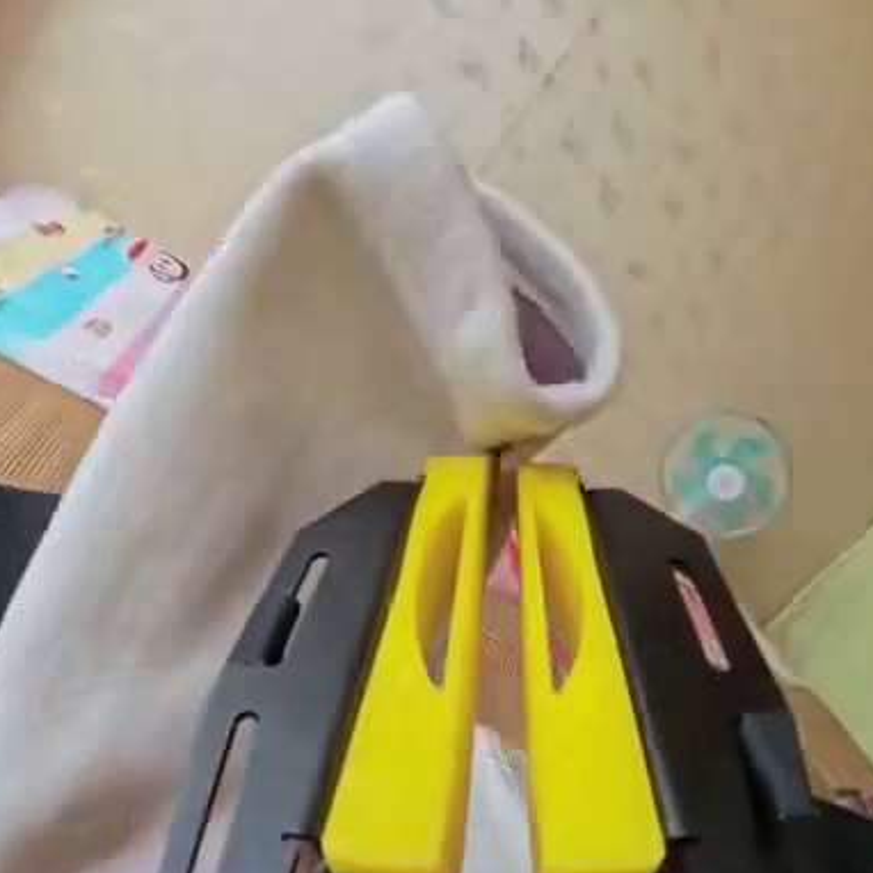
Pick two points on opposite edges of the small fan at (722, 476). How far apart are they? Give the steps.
Actual size ≈ 34.9 cm
Opposite edges: (663, 476), (789, 476)
Apparent size = 789 - 663 = 126 px
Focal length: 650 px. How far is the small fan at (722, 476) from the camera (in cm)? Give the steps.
Distance = focal length · actual size / apparent size = 650 · 34.9 / 126 = 180.0 cm
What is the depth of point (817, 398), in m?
1.958
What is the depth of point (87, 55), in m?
1.031
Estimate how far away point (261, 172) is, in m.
1.266
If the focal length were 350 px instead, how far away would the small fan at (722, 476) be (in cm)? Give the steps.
Distance = focal length · actual size / apparent size = 350 · 34.9 / 126 = 96.9 cm
